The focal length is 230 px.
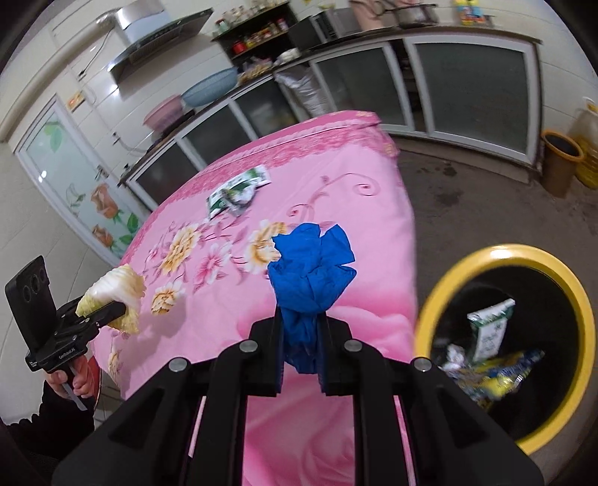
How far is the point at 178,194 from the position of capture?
751 mm

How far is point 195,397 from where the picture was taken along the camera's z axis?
0.061 metres

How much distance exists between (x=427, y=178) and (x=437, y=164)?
0.146 m

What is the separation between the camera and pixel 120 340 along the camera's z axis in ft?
1.168

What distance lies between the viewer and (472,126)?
2.485 feet

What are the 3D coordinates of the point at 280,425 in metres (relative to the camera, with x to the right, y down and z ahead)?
(-0.017, 0.169, 0.163)

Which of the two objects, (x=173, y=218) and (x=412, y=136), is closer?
(x=173, y=218)

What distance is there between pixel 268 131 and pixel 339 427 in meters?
1.930

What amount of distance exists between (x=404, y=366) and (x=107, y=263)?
256.1 centimetres

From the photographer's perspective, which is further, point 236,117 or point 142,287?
point 236,117

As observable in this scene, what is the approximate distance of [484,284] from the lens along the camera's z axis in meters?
0.244

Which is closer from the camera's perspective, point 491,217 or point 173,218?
point 173,218

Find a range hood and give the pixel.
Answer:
(157, 33)

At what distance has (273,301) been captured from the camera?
0.275 meters

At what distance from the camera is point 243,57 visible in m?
1.687

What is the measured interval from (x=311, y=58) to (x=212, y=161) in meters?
1.019

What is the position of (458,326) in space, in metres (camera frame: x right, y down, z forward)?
(0.258, 0.134, 0.288)

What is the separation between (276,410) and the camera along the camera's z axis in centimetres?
17.5
